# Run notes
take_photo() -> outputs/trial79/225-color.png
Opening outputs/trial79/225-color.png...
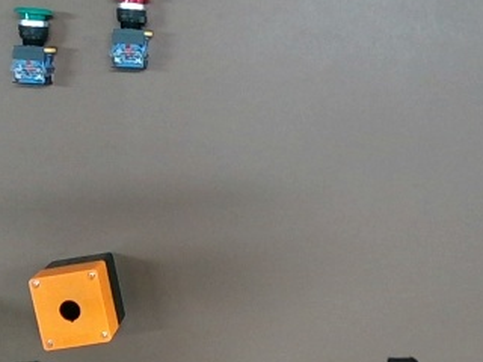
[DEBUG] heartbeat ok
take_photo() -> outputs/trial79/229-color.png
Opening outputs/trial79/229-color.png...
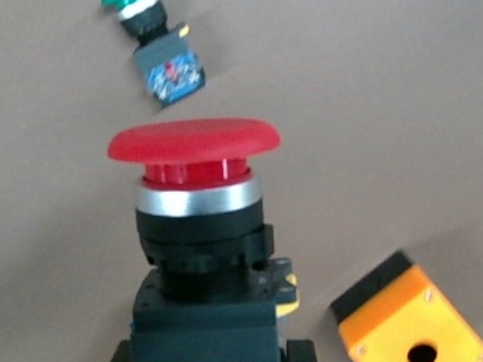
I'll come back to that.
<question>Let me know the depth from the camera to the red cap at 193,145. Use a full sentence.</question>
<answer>The distance from the camera to the red cap at 193,145 is 12.3 cm.</answer>
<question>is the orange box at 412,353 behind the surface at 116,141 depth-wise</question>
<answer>yep</answer>
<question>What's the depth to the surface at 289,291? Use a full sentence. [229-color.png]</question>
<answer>The distance between the lens and the surface at 289,291 is 13.4 cm.</answer>
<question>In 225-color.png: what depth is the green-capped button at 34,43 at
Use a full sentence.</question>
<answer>The depth at the green-capped button at 34,43 is 60.2 cm.</answer>
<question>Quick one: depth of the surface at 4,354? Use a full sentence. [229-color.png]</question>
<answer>The surface at 4,354 lies at roughly 44.6 cm from the camera.</answer>
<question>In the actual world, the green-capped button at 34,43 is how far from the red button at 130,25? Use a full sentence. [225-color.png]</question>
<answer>A string stretched from the green-capped button at 34,43 to the red button at 130,25 would measure 10.2 cm.</answer>
